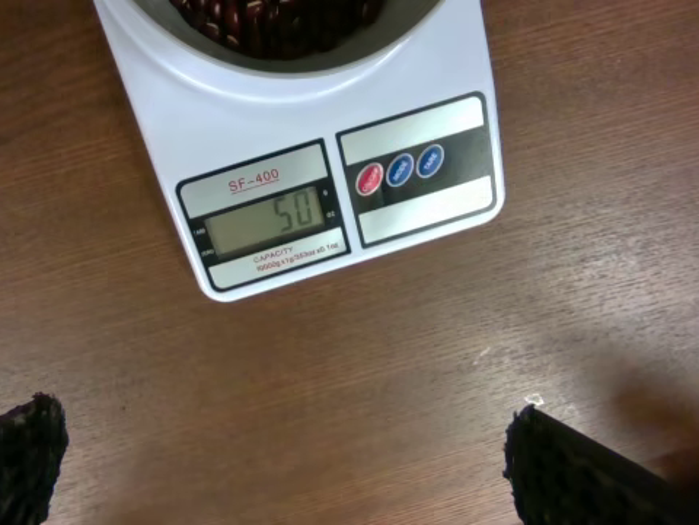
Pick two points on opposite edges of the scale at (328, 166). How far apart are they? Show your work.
Actual size ≈ 15.2 cm
Edges: (151, 155), (486, 52)
Size in the image = √((486 - 151)² + (155 - 52)²) = 350 px
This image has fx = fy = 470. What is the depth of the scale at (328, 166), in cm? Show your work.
Depth = focal length · actual size / size in the image = 470 · 15.2 / 350 = 20.4 cm
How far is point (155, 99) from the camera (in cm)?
19.6
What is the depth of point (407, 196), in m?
0.221
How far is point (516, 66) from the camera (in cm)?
22.8
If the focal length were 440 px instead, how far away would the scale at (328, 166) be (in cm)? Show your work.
Depth = focal length · actual size / size in the image = 440 · 15.2 / 350 = 19.1 cm
